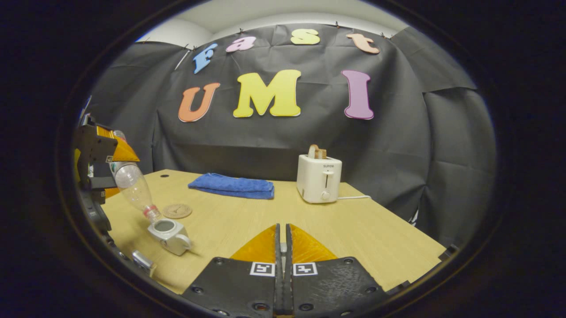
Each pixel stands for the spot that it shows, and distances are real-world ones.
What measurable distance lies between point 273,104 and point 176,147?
0.66 m

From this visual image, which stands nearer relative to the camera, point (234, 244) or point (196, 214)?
point (234, 244)

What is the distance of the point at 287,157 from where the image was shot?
0.66m

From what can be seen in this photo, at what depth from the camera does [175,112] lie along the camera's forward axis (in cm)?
67.6

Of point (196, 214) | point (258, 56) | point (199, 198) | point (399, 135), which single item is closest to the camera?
point (196, 214)

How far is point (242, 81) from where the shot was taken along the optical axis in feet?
2.12

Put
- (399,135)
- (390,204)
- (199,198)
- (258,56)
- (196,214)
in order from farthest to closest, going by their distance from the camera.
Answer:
(258,56)
(390,204)
(399,135)
(199,198)
(196,214)

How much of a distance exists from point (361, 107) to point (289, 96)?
342 millimetres

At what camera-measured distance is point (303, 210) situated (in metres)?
0.41

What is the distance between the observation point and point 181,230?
0.17m

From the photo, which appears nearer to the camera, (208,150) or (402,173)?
(402,173)

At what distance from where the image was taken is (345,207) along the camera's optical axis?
418 mm

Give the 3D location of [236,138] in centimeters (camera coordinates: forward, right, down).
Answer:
(67.0, -23.7, -13.5)

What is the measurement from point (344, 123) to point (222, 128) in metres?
0.60

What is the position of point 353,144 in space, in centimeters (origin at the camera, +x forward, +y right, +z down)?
(59.6, 32.2, -9.2)

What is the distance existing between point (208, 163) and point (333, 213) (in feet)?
2.18

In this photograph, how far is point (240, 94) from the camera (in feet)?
2.15

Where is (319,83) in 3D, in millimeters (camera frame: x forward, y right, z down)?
(573, 168, -435)

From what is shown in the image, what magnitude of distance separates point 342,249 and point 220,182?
1.637 ft

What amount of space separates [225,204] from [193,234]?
18.5 centimetres

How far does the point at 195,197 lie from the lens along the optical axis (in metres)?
0.42

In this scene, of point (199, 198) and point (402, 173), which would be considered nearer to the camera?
point (199, 198)

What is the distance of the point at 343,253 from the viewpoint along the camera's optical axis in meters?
0.20
